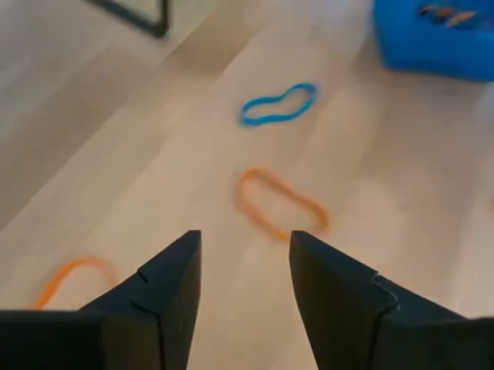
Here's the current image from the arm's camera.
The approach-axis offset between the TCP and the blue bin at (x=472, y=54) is 0.224 m.
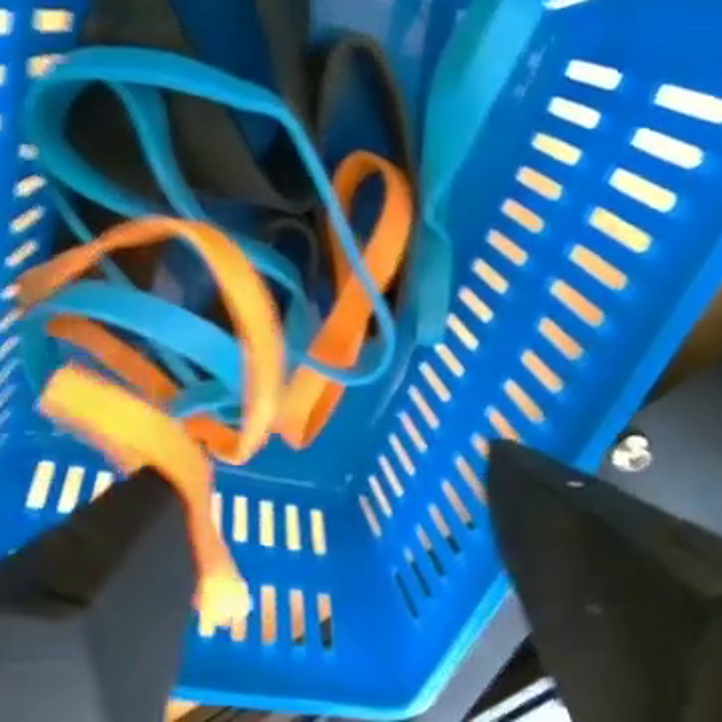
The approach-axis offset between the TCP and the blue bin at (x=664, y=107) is 0.016 m.
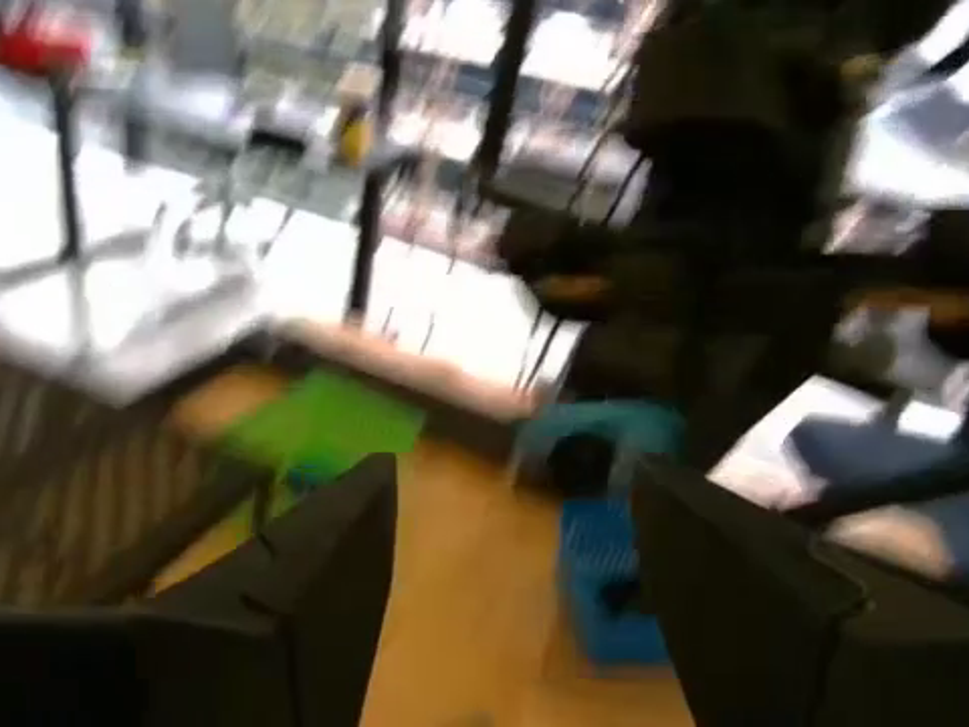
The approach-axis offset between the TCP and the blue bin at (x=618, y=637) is 0.234 m.
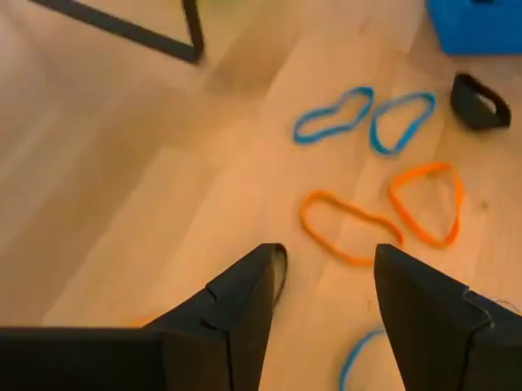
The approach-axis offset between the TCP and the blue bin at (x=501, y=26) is 0.218 m.
